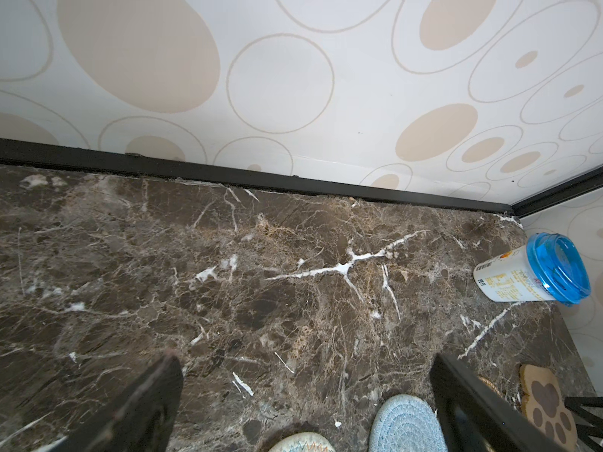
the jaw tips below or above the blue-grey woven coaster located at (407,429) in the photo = Above
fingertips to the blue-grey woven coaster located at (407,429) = Right by 108 millimeters, down by 218 millimeters, forward by 88 millimeters
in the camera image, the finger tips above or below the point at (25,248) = Below
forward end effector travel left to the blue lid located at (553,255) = 220 millimeters
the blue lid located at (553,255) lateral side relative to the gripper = Right
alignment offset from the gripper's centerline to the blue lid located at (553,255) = Right by 326 millimeters, down by 95 millimeters
